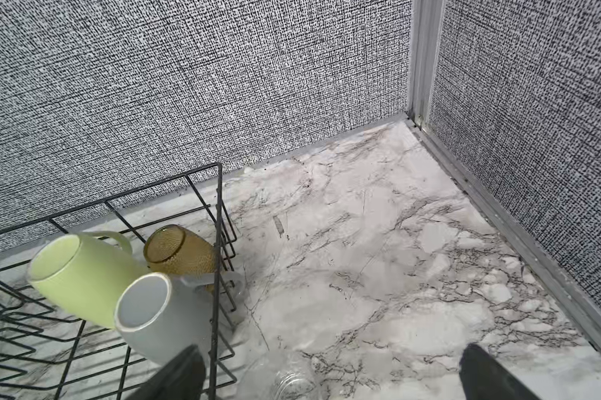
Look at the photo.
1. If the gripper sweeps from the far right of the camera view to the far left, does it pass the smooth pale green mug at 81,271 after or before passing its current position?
after
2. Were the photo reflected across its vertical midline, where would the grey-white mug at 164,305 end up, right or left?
right
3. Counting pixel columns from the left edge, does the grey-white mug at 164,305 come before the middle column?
yes
